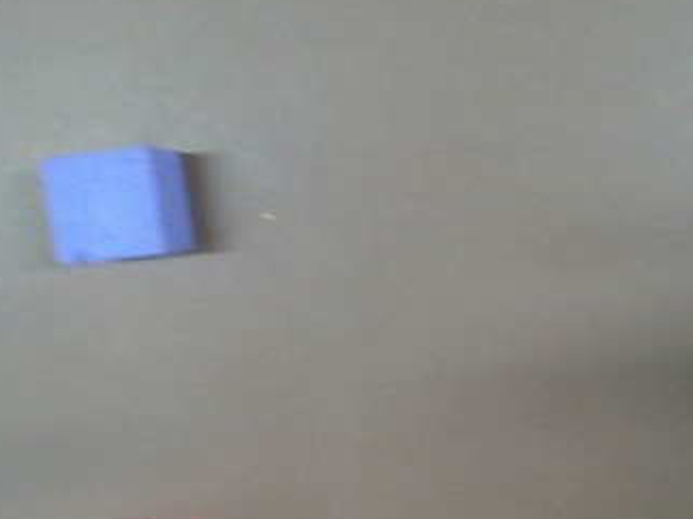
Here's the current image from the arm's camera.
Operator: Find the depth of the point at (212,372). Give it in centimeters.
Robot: Roughly 52.9 cm from the viewpoint.
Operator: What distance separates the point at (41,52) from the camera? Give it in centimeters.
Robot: It's 52.2 cm away.
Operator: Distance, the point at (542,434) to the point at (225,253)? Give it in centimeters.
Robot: Roughly 22.9 cm in a straight line.
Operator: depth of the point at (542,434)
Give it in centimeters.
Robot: Depth: 51.0 cm.
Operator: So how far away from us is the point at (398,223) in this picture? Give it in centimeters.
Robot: The depth is 50.9 cm.
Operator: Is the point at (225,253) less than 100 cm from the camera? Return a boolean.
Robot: true
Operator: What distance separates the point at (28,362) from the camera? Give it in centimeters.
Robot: I'd say 54.0 cm.
